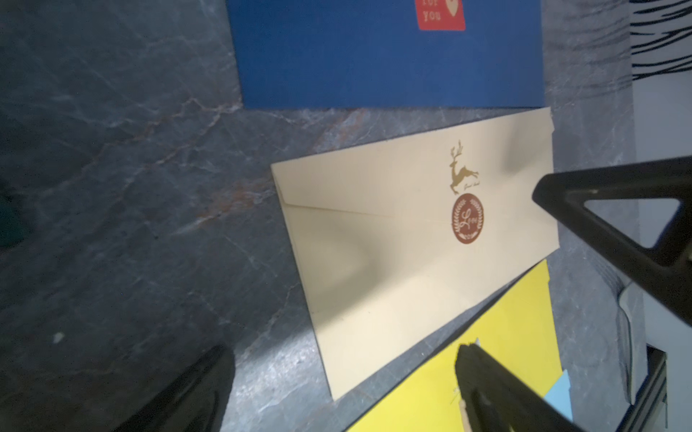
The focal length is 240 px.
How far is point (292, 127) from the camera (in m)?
0.102
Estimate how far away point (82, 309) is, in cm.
7.6
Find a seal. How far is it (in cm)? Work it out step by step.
Pixel: (467, 210)
Opposite edges: (467, 243), (468, 193)
Apparent size = √((468 − 467)² + (243 − 193)²) = 50 px
Real size ≈ 3.0 cm
Depth = focal length × real size / apparent size = 240 × 3.0 / 50 = 14.4 cm
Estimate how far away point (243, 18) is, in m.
0.092
